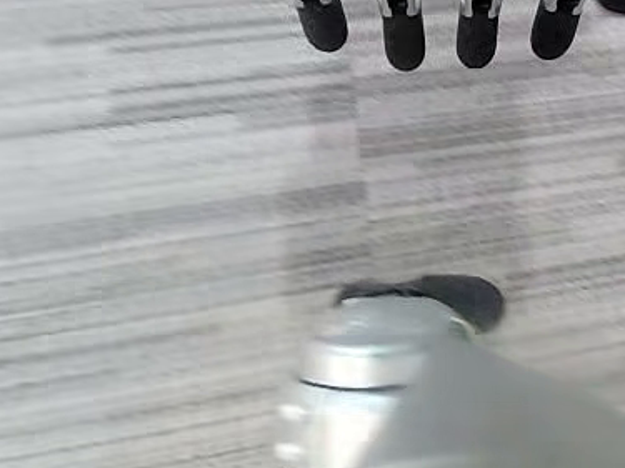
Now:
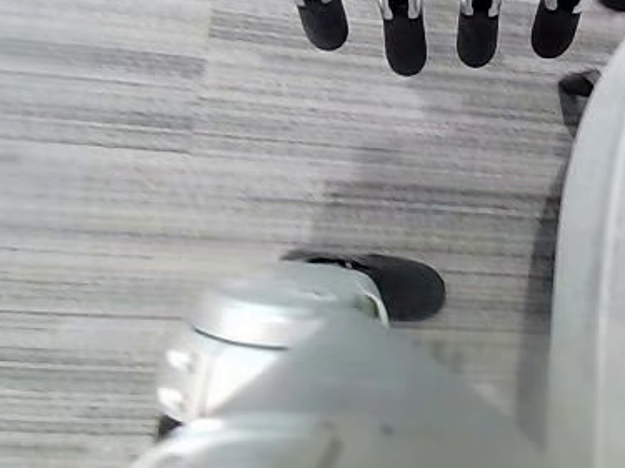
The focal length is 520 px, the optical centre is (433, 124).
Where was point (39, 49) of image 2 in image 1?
[203, 209]
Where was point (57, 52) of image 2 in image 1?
[222, 208]
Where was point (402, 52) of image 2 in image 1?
on the gripper
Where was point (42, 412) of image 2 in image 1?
out of view
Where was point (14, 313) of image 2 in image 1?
out of view
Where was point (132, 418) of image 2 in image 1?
out of view
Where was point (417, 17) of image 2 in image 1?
on the gripper
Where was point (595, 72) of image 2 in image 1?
out of view
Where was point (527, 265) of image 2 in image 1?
out of view
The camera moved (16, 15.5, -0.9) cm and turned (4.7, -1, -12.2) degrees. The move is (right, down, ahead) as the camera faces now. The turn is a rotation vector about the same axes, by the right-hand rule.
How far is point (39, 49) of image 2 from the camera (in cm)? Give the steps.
In image 1: (203, 209)
Lens distortion: small
Corrected for the turn = (203, 209) rotated by (-4.7, 1, 12.2) degrees = (194, 202)
Disparity in x = 194 - 39 = 155 px
Pixels from centre = 194 - 433 = -239 px
Depth = (focal length × move right - pixels from centre × move ahead) / disparity = (520 × 16 - (-239) × (-0.9)) / 155 = (8320 - 215.1) / 155 = 8104.9 / 155 = 52.3 cm
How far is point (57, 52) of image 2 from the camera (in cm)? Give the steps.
In image 1: (222, 208)
Lens distortion: small
Corrected for the turn = (222, 208) rotated by (-4.7, 1, 12.2) degrees = (212, 205)
Disparity in x = 212 - 57 = 155 px
Pixels from centre = 212 - 433 = -221 px
Depth = (focal length × move right - pixels from centre × move ahead) / disparity = (520 × 16 - (-221) × (-0.9)) / 155 = (8320 - 198.9) / 155 = 8121.1 / 155 = 52.4 cm
